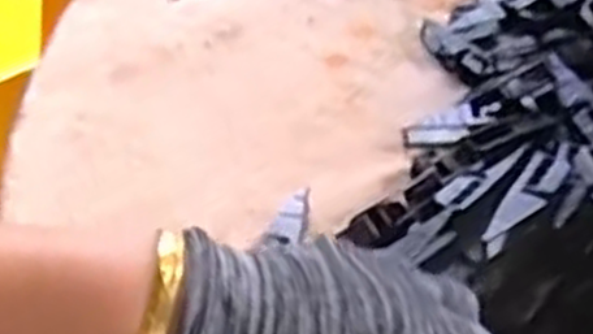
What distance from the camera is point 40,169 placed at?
49.9 cm

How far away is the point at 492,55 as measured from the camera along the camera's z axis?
56.2cm

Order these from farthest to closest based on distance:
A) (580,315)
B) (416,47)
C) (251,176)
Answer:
1. (416,47)
2. (251,176)
3. (580,315)

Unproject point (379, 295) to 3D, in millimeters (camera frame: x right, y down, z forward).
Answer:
(26, 41, 325)

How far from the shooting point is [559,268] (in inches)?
16.54

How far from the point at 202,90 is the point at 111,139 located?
2.49 inches

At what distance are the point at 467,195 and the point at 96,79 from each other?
221mm

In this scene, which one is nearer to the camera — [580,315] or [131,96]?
[580,315]

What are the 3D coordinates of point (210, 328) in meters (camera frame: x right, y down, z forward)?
(-0.026, 0.048, 0.304)

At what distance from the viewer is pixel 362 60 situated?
58.4 centimetres

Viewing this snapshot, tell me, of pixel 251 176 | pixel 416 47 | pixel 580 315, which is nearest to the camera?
pixel 580 315

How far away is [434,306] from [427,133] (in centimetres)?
19.4

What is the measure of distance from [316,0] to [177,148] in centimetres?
15.7

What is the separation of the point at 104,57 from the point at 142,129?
0.211 ft

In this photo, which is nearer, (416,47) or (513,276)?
(513,276)

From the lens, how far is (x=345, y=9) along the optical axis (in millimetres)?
621

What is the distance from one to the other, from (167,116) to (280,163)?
71mm

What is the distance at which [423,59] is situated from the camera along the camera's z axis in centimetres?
59.0

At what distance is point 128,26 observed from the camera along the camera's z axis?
599mm

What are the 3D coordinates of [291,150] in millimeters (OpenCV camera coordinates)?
(-3, -8, 521)

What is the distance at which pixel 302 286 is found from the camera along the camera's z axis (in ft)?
1.07

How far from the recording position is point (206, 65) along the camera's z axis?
0.57 m

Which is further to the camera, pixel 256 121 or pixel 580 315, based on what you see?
pixel 256 121
